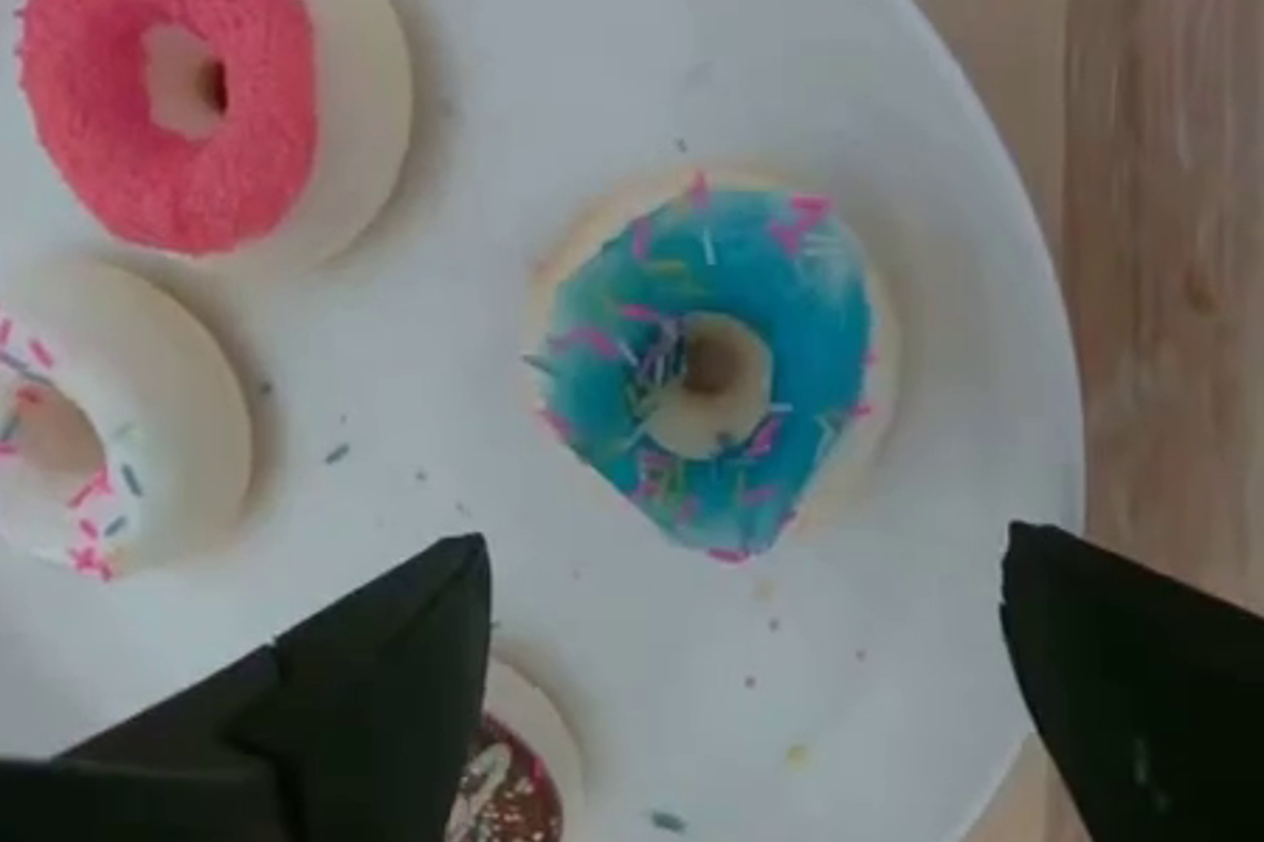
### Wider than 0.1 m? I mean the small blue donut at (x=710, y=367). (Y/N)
N.

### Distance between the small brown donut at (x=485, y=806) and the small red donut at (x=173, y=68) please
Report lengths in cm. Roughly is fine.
12 cm.

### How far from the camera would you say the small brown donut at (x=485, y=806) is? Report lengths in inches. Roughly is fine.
6 in.

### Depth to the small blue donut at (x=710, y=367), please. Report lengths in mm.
117 mm.

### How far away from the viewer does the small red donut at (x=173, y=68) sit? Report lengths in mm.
117 mm.

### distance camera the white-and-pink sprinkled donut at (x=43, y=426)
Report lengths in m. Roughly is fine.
0.14 m.

